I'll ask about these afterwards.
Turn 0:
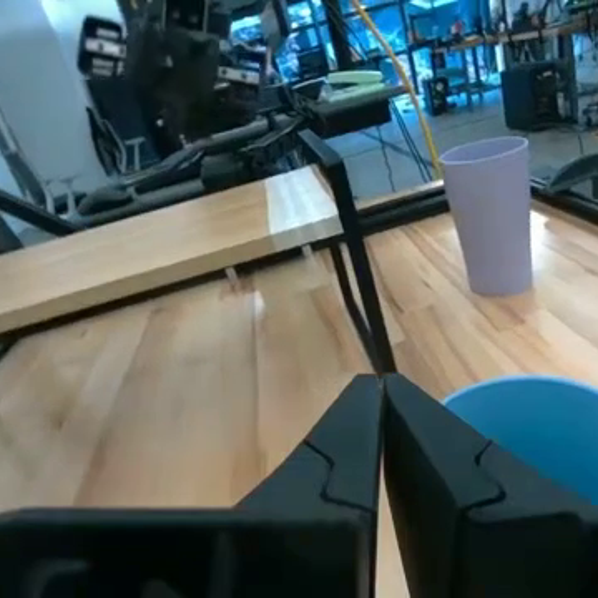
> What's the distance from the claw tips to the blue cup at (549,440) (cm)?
13.9 cm
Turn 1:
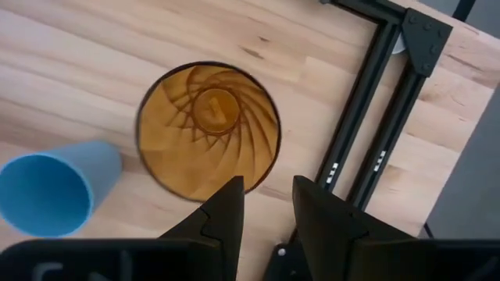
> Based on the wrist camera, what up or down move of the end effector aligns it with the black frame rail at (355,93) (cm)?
0.3 cm up
